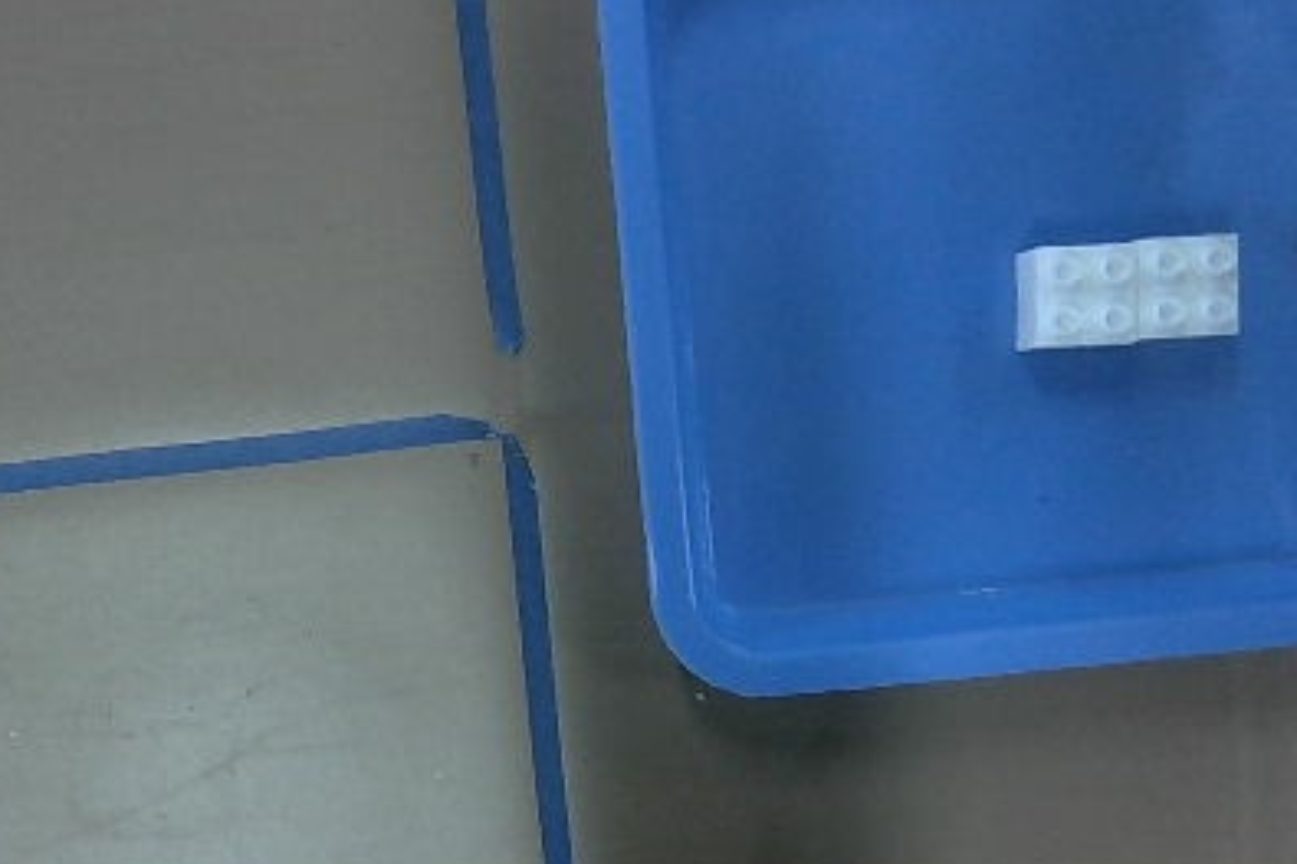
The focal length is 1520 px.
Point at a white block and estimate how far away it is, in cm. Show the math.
Location: (1081, 297)
Endpoints: (1019, 300), (1234, 282)
Size in the image = sqrt((1234 - 1019)**2 + (300 - 282)**2) = 216 px
Physical size ~ 6.8 cm
Depth = focal length * physical size / size in the image = 1520 * 6.8 / 216 = 47.9 cm
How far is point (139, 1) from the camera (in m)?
0.509
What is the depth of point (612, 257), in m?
0.513
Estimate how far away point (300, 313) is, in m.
0.518
